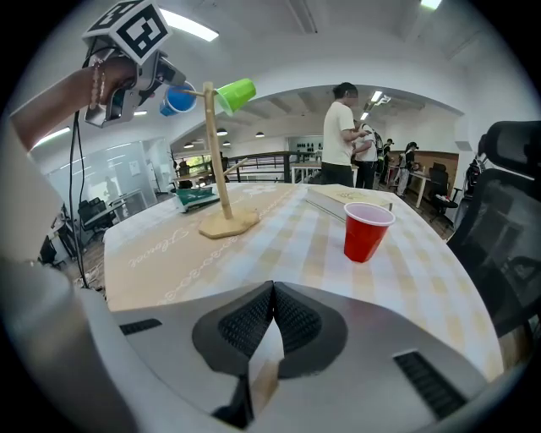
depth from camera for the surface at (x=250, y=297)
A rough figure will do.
81 mm.
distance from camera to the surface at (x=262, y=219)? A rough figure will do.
336 mm.
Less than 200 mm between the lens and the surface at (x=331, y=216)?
No.
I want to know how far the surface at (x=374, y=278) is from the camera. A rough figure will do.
145 mm.
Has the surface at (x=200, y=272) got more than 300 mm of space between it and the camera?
No.
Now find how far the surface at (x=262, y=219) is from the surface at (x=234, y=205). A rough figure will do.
174 mm.
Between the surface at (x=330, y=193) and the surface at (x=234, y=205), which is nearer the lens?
The surface at (x=330, y=193).
